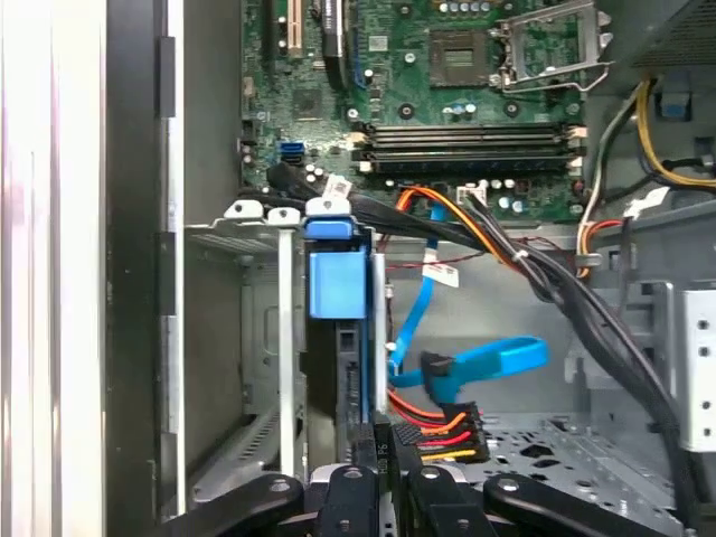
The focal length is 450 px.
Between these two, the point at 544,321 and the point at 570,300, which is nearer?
the point at 570,300

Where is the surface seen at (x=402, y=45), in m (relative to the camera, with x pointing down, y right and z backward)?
(-0.166, 0.034, -0.320)

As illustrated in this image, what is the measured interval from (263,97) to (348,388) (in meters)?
0.234

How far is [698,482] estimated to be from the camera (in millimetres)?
182

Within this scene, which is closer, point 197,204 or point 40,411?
point 197,204

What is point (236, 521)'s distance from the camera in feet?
0.306

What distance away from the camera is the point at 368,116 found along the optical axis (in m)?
0.320

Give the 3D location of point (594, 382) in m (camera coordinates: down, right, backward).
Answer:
(0.063, 0.139, -0.256)

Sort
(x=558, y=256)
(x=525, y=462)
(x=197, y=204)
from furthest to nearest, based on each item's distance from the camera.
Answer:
(x=558, y=256) → (x=525, y=462) → (x=197, y=204)

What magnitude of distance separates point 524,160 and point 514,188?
0.027 m

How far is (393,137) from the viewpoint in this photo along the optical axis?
31.0 cm

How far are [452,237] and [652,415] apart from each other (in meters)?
0.133

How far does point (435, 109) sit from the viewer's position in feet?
1.043

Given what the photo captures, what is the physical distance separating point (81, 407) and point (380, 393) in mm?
279

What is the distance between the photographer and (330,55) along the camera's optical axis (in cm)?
25.5

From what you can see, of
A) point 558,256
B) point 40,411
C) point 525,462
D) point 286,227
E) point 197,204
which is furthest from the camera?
point 40,411

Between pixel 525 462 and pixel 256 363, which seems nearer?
pixel 525 462

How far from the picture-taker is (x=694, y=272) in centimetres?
20.8

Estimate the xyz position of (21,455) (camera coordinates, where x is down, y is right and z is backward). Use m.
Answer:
(0.142, -0.260, -0.342)

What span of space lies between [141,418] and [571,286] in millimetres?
212

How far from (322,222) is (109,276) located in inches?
3.22

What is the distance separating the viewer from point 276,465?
0.716ft

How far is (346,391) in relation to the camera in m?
0.180
